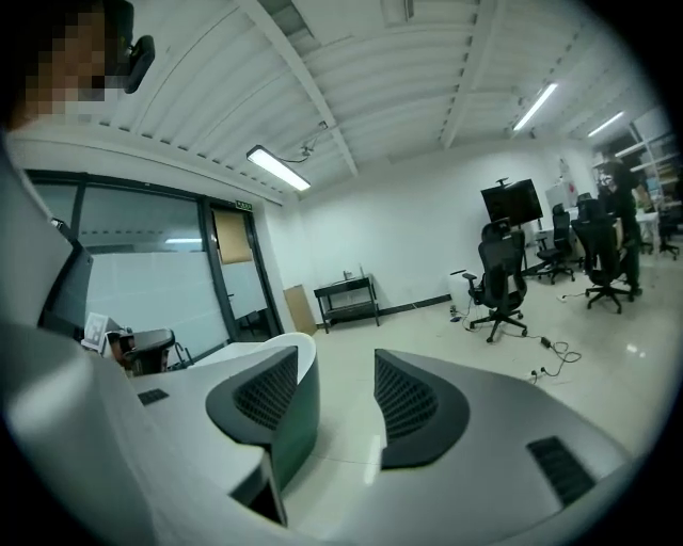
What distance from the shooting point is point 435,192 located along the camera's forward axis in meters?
2.375

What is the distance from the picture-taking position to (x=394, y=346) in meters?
1.819

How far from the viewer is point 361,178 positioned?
2.739 meters

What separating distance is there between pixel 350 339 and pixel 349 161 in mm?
2789

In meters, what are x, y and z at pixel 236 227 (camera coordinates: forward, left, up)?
(2.283, 1.633, 0.697)

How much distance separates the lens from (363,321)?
2896mm

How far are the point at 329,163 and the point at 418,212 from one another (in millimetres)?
1748

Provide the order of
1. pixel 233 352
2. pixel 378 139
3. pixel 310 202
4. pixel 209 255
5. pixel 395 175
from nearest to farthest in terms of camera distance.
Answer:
pixel 233 352, pixel 209 255, pixel 378 139, pixel 395 175, pixel 310 202

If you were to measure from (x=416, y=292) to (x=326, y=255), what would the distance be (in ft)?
5.978

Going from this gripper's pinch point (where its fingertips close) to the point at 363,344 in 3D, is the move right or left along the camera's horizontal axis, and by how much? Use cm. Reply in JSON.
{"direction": "right", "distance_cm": 34.0}

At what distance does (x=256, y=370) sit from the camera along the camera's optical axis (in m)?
0.063

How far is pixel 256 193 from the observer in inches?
92.13

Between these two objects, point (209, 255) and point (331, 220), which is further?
point (331, 220)

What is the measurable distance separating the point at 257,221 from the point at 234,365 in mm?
3024

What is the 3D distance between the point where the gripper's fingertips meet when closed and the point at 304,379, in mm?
908

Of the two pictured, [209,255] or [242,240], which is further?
[242,240]

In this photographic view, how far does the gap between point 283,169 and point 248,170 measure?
0.792 metres

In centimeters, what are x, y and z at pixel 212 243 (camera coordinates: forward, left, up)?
(183.8, 169.4, 37.2)

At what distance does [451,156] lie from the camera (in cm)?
217.3

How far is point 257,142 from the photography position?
5.115 ft

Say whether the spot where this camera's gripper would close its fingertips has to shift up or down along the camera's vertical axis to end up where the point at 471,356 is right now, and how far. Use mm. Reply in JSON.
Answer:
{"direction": "down", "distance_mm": 732}

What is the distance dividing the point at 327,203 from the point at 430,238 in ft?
6.582

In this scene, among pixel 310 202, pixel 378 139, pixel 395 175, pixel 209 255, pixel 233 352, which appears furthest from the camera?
pixel 310 202

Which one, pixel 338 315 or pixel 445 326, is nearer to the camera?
pixel 445 326

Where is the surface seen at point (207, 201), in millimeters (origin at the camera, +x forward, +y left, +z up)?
(1811, 1861, 999)

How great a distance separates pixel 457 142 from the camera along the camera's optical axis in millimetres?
2087

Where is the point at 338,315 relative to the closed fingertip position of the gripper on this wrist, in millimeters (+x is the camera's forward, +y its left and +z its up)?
(2557, -8, -688)
